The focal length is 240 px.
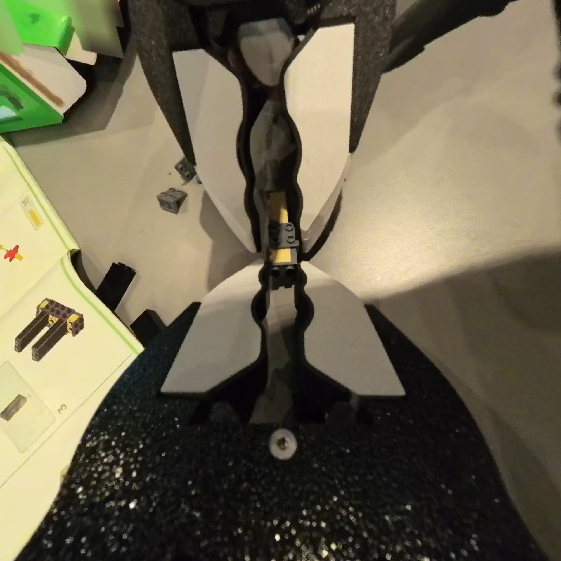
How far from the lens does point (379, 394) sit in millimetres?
63

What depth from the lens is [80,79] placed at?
22.8cm

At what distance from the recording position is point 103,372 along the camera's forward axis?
0.511 feet

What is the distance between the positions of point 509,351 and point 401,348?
82mm

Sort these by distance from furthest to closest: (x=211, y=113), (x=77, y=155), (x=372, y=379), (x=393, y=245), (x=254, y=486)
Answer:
(x=77, y=155) → (x=393, y=245) → (x=211, y=113) → (x=372, y=379) → (x=254, y=486)

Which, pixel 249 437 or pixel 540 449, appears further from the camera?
pixel 540 449

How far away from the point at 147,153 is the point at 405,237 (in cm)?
21.8

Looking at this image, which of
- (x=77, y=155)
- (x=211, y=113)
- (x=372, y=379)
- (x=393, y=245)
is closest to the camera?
(x=372, y=379)

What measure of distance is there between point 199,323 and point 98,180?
0.692ft

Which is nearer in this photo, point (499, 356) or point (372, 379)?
point (372, 379)

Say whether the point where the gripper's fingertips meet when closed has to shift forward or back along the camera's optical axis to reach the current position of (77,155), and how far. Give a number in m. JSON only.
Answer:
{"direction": "forward", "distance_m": 0.082}

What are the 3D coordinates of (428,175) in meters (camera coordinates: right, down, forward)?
(0.091, -0.065, 0.145)

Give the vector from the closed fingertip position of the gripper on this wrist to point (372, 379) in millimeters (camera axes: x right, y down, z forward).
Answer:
(26, 37, -77)

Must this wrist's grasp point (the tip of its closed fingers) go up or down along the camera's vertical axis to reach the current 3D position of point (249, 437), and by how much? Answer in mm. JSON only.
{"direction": "down", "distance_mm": 43}

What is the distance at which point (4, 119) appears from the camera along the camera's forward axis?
0.785 ft

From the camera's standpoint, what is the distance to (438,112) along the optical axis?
0.15 metres

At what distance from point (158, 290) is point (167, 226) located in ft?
0.16

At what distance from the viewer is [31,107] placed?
223 millimetres

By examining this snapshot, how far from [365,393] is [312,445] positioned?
0.02 m

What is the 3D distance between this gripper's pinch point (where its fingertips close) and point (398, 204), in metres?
0.08

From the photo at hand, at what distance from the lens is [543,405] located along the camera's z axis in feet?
0.35

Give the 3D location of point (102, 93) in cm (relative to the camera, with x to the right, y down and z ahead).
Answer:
(-18.3, -19.2, 24.2)

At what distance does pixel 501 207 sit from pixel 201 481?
0.18 metres

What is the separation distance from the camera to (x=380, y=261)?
0.14 meters

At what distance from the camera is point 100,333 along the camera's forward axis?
0.16 meters

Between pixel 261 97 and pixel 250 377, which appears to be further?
pixel 261 97

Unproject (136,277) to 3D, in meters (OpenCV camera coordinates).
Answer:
(-0.107, -0.002, 0.175)
